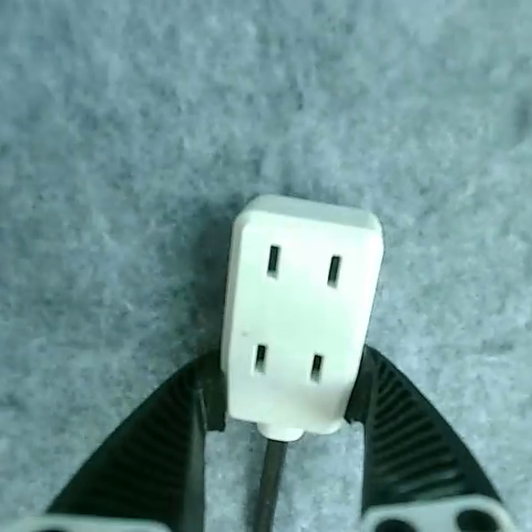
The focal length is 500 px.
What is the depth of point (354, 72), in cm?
10.4
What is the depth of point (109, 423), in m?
0.124
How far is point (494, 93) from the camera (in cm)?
11.0
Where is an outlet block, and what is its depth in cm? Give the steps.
Pixel: (300, 300)
Edges: (224, 308), (366, 332)
Span in the image = sqrt((366 - 224)**2 + (332 - 308)**2) = 144 px
True span ~ 2.9 cm
Depth = focal length * true span / span in the image = 500 * 2.9 / 144 = 10.1 cm
